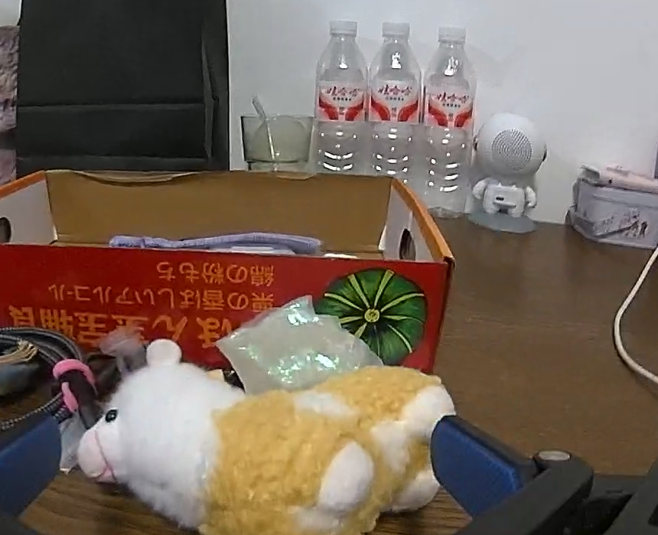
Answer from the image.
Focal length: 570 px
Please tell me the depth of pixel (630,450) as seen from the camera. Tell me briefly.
Along the camera's viewing axis, pixel (630,450) is 250 mm out.

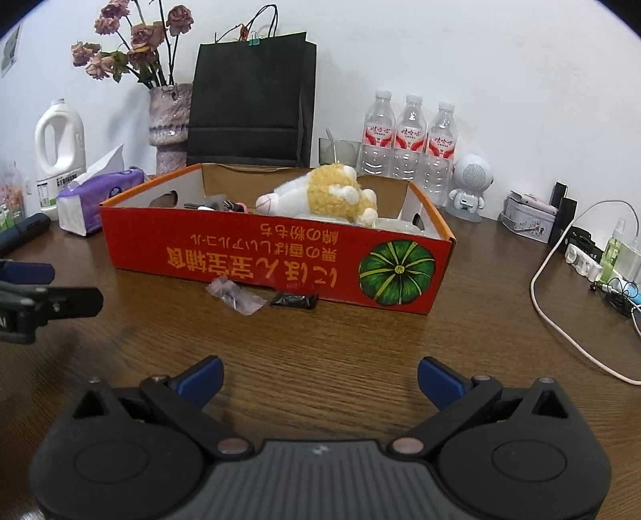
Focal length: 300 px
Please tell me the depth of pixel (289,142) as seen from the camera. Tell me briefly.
Along the camera's viewing axis, pixel (289,142) is 512 mm out.

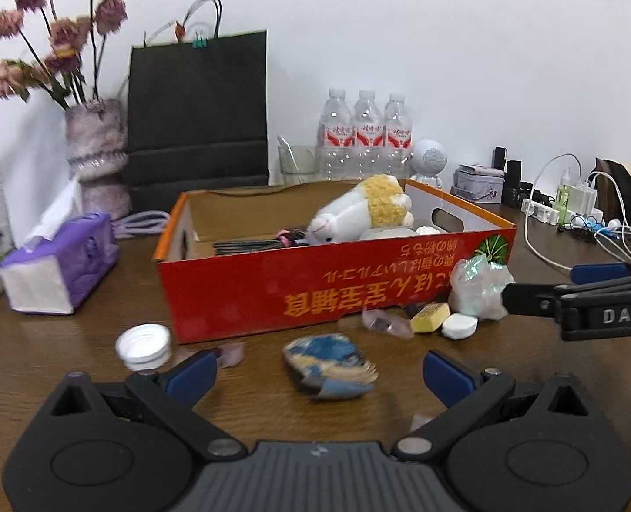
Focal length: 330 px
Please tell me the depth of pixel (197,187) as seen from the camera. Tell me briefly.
Along the camera's viewing axis, pixel (197,187) is 533 mm out.

